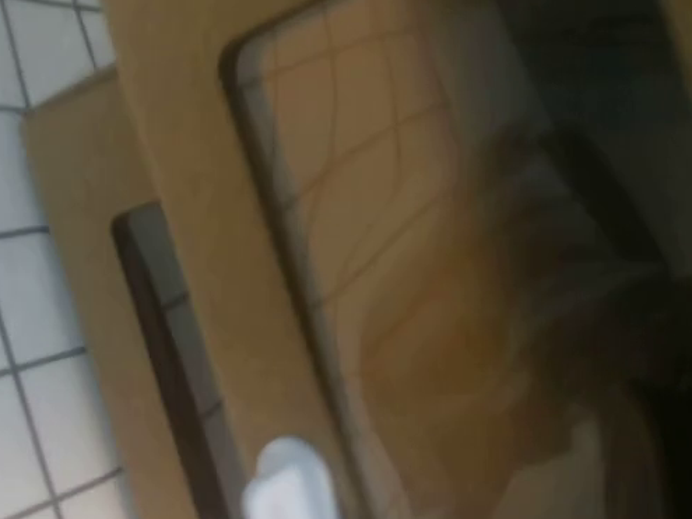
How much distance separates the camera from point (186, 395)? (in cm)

The camera is 30.5 centimetres from point (186, 395).

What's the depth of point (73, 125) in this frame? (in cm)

Roughly 30.6 centimetres.

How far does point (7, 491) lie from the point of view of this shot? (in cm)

29.1 centimetres or so.

